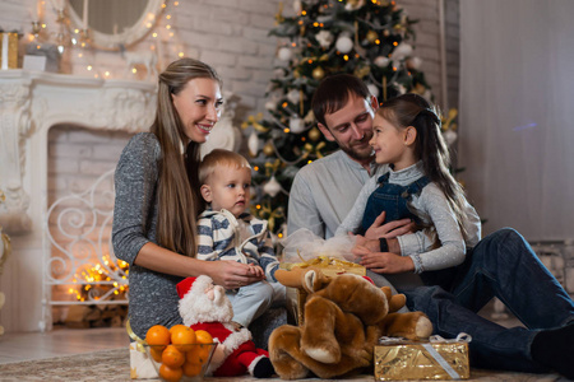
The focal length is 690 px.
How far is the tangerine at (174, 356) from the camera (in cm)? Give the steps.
Edge pixels: (161, 356), (185, 356)
Physical span ≈ 5.6 cm
Span in the image = 185 - 161 = 24 px
Distance from the camera = focal length · physical span / span in the image = 690 · 5.6 / 24 = 161.0 cm
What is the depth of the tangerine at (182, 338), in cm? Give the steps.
Edge pixels: (182, 324), (182, 351)
Physical span ≈ 6.5 cm
Span in the image = 351 - 324 = 27 px
Distance from the camera = focal length · physical span / span in the image = 690 · 6.5 / 27 = 166.1 cm
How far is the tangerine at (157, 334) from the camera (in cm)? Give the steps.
Edge pixels: (145, 335), (170, 335)
Physical span ≈ 6.0 cm
Span in the image = 170 - 145 = 25 px
Distance from the camera = focal length · physical span / span in the image = 690 · 6.0 / 25 = 165.6 cm
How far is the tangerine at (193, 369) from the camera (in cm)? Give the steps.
Edge pixels: (183, 369), (201, 369)
Physical span ≈ 4.5 cm
Span in the image = 201 - 183 = 18 px
Distance from the camera = focal length · physical span / span in the image = 690 · 4.5 / 18 = 172.5 cm
